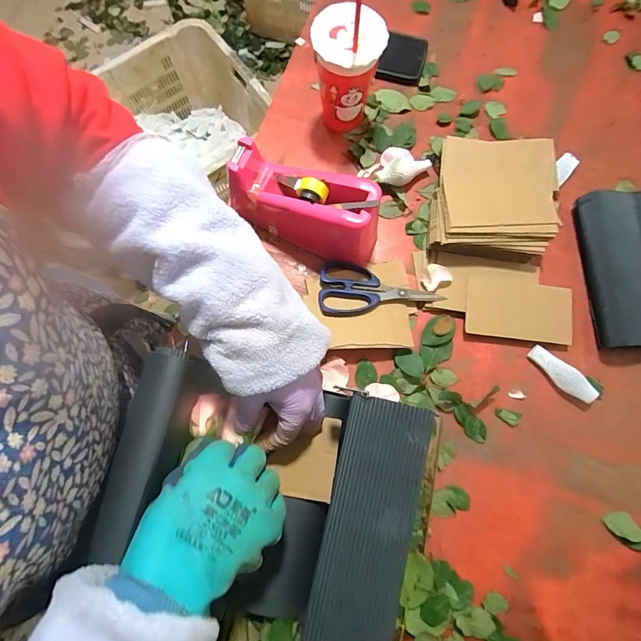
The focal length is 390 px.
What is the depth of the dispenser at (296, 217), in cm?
49.8
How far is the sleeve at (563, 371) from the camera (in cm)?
49.6
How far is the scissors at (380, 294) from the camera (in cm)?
50.9
